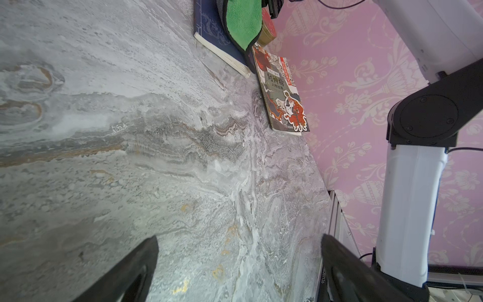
How far must I push the gripper forward so the fingertips line up with the illustrated red-and-white book at (x=283, y=96)? Measure in inches.
=> 15.9 inches.
how much to nudge the hand left or right for the illustrated red-and-white book at (x=283, y=96)
Measure in inches.
=> 4.6 inches right.
